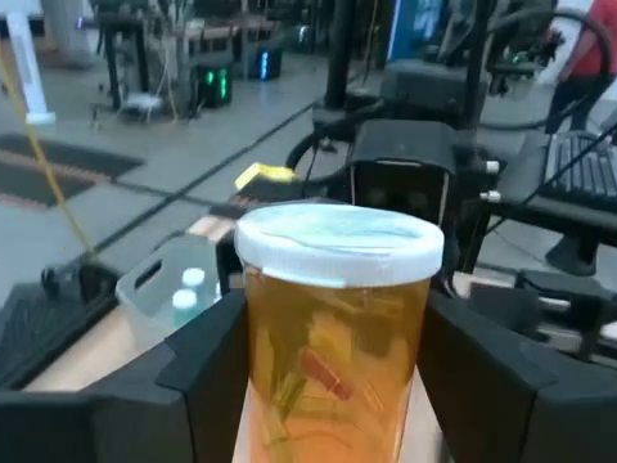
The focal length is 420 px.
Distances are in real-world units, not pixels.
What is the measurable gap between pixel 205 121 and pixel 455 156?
4.407 m

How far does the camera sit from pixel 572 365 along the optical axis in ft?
0.216

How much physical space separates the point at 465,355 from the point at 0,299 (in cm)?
218.0

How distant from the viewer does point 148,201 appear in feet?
8.654

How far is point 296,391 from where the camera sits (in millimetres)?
84

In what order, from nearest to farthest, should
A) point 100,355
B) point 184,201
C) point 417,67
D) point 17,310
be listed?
point 417,67, point 100,355, point 17,310, point 184,201

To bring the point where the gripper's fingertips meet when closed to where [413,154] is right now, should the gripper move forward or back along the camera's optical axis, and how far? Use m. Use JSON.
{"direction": "forward", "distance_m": 0.076}

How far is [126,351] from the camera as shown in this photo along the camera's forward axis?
473 mm

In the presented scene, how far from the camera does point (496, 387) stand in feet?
0.224

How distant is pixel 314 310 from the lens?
7.9cm

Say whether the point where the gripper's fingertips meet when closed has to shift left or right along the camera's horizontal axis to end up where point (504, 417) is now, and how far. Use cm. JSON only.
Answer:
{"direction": "right", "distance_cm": 2.5}

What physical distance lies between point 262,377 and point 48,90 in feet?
18.664

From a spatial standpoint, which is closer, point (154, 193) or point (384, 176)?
point (384, 176)

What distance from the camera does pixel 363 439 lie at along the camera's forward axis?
0.286 ft

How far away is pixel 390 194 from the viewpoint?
19.6 centimetres

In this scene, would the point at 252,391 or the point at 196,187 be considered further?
the point at 196,187

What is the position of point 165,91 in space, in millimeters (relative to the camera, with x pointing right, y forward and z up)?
(-1456, 4170, 1414)

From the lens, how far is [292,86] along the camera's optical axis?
539.7 cm

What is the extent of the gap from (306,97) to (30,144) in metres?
3.004

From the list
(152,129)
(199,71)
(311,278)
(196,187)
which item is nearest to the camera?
(311,278)

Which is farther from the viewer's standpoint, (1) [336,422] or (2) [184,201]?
(2) [184,201]

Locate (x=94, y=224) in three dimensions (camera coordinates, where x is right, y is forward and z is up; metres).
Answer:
(-1.231, 2.343, 0.042)

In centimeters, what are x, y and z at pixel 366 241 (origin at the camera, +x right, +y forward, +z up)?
(1.1, 8.2, -0.2)

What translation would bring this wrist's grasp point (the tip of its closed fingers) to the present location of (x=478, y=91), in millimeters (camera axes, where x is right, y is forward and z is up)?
(88, 126, 98)

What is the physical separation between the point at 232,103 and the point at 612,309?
496.5 centimetres

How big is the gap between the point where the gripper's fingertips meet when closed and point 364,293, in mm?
33
